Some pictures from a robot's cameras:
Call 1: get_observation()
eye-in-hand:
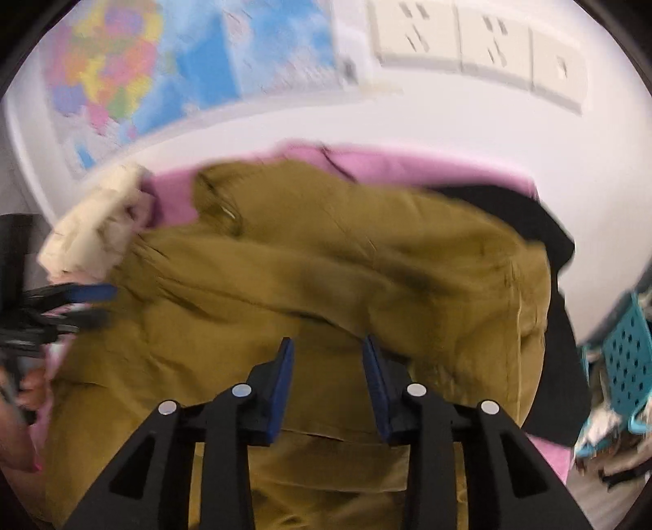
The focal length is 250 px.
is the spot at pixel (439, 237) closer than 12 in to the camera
Yes

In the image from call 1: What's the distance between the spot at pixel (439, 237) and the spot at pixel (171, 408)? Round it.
Roughly 7 in.

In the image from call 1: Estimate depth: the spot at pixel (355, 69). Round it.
It's 8 in away.

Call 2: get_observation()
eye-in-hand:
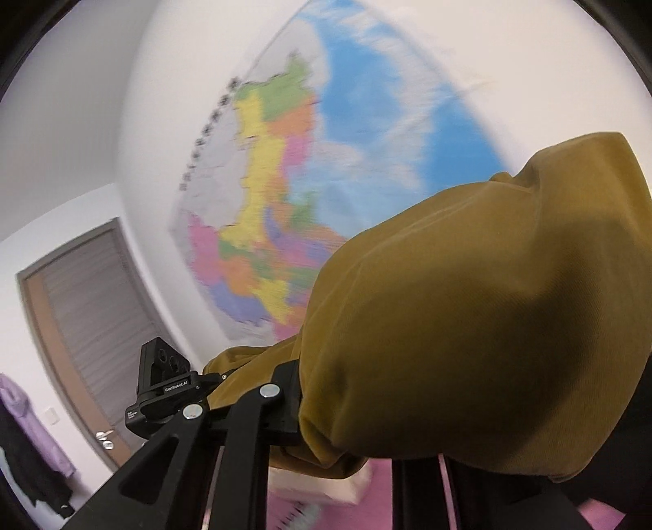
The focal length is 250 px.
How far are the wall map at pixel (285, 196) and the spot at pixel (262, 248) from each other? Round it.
Close to 6 in.

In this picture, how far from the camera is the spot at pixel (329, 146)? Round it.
Estimated at 13 in.

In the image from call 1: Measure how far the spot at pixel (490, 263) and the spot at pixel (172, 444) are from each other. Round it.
The distance is about 7 in.

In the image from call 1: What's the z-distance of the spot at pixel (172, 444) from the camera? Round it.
Approximately 2 in.

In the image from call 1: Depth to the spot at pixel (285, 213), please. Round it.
Looks like 8 in.

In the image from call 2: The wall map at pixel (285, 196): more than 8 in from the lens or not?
Yes

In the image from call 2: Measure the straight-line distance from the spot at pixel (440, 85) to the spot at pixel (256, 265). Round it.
roughly 19 in

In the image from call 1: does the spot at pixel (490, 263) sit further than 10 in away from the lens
No

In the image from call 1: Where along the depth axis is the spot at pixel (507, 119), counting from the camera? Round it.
It's about 7 in away.

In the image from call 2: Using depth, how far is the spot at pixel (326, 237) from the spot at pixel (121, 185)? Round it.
Close to 57 in.

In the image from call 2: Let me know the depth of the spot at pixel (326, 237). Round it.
Looks like 16 in.

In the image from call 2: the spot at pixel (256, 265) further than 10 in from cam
Yes

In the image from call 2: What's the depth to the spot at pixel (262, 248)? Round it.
Looks like 20 in.

